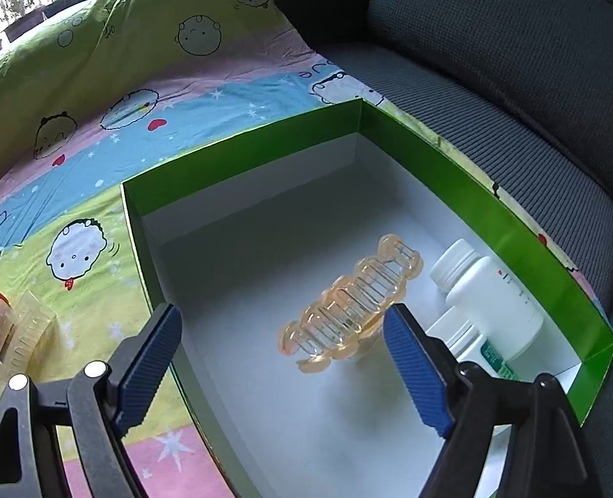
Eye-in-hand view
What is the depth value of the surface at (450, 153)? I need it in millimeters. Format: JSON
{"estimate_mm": 305}
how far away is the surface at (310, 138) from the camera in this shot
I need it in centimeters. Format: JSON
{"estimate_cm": 23.2}
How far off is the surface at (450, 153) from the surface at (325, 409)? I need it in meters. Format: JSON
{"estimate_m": 0.289}
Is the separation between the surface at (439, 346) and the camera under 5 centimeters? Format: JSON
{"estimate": false}
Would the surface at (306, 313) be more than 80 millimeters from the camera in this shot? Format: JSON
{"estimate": true}
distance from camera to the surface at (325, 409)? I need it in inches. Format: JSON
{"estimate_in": 6.3}
